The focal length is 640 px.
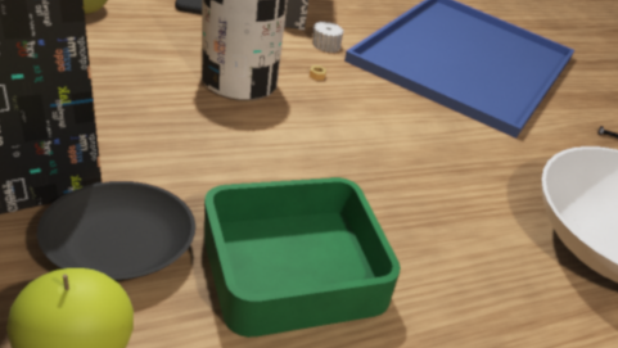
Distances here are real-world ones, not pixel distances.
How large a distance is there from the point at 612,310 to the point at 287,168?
297 millimetres

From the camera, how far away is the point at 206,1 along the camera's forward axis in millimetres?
595

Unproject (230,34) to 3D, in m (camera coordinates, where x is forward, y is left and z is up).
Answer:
(0.594, 0.066, 0.123)

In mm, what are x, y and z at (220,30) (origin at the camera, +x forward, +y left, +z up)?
(596, 75, 126)

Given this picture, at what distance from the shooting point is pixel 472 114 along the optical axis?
677mm

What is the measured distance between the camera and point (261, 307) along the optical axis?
0.401m

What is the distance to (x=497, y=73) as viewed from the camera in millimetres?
768

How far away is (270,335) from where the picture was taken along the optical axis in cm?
42.0

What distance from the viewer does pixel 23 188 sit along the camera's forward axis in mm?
476

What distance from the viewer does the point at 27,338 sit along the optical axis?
35.0 centimetres

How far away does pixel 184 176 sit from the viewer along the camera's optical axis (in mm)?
538

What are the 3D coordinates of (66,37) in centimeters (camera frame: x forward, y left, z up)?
(42.8, 14.6, 8.2)

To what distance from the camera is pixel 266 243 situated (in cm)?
48.4
